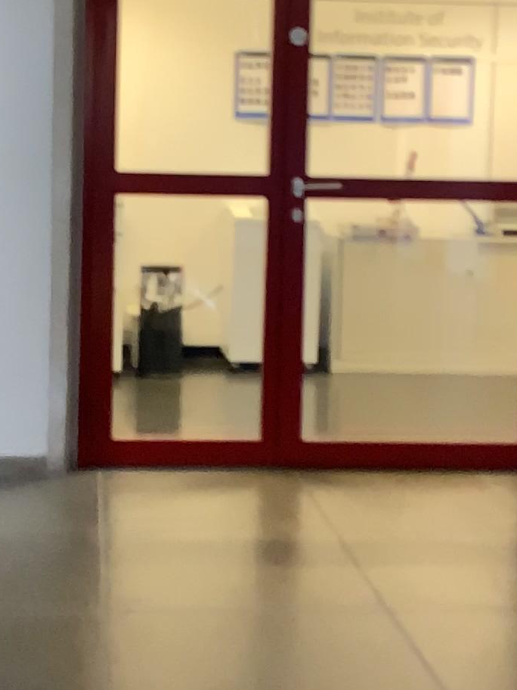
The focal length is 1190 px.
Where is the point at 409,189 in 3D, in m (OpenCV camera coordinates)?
(0.57, -0.59, 4.52)

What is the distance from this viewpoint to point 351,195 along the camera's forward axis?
440 centimetres

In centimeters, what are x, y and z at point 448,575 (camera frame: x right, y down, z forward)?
(52, 62, 337)

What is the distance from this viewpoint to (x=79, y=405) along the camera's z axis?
4321mm

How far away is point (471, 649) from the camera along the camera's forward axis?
9.43 feet

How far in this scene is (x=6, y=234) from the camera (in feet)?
13.8

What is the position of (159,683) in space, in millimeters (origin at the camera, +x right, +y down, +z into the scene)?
(-213, 715, 2618)

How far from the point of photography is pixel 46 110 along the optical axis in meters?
4.15

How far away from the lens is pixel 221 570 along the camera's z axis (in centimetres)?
335

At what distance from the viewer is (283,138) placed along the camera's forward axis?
14.5 feet

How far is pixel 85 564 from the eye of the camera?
336 centimetres

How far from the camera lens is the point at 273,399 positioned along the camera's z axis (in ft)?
14.9
